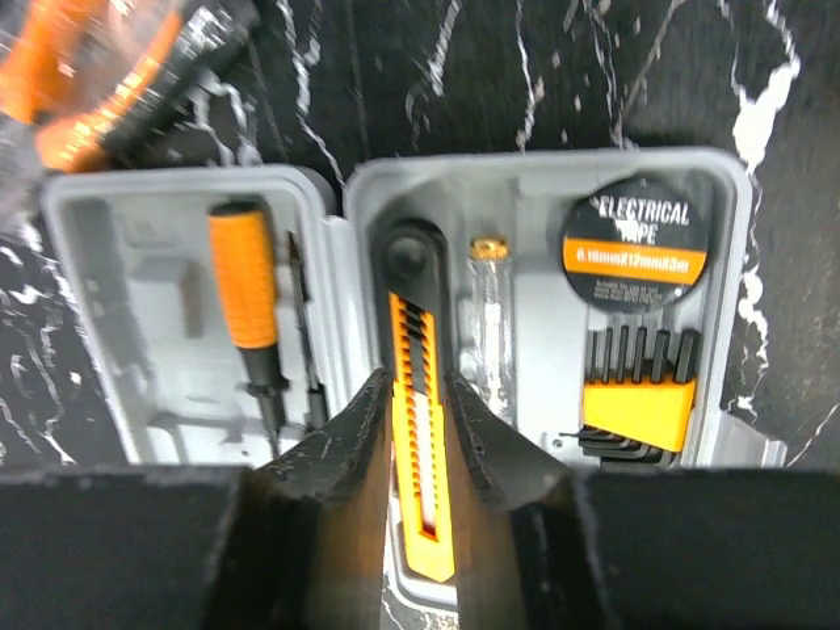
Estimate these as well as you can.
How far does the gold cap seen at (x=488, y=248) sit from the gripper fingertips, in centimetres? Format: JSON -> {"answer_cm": 5.4}
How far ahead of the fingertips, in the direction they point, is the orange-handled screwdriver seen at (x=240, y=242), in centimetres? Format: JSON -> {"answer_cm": 6.2}
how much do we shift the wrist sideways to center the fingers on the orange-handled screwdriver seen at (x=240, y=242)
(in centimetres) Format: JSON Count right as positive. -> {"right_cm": -6.6}
